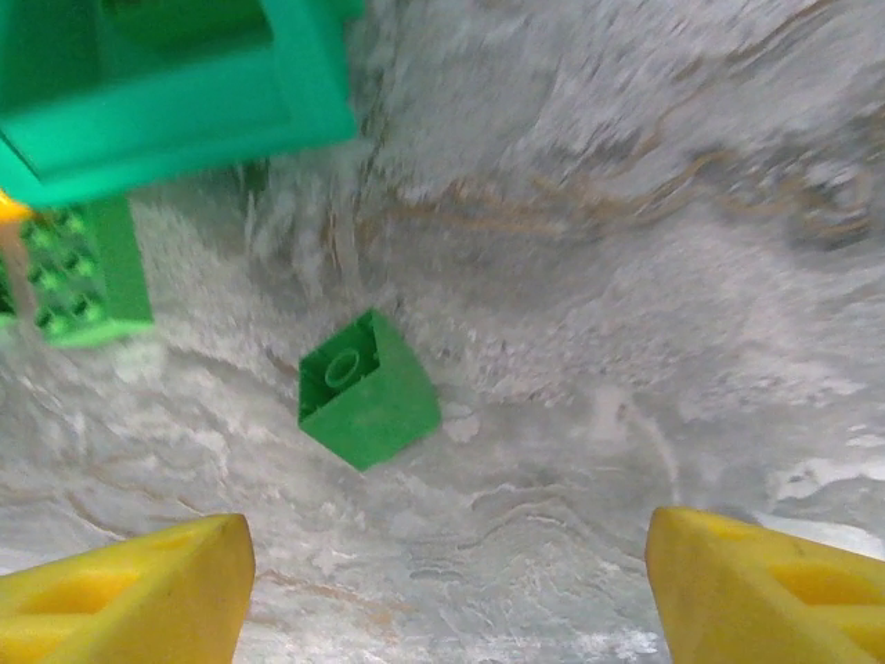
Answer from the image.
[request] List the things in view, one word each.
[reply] Blocks, box, surface, gripper
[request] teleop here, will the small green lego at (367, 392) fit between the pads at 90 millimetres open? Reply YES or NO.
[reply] YES
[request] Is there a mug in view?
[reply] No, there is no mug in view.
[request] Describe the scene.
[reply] Several green toy building blocks lie on a grey, stone-patterned surface with brownish veins, along with a blurry green box-like object at the upper left. Two yellow gripper fingers reach in from the bottom corners.
